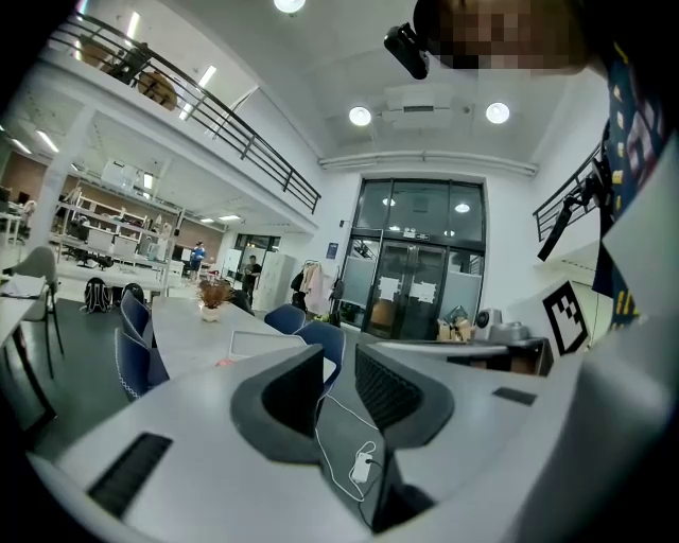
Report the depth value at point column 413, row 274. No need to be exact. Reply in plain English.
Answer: Roughly 12 ft from the viewpoint.
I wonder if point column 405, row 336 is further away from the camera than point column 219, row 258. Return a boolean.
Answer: false
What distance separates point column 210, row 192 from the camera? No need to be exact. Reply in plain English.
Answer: Estimated at 11 ft.
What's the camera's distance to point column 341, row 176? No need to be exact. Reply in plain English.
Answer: Around 16 ft.
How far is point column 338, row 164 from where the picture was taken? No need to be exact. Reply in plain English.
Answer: That's 15 ft.
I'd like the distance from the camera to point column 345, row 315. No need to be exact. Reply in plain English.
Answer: 14 ft, roughly.
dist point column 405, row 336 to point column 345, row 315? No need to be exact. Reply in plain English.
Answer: Close to 6 ft.
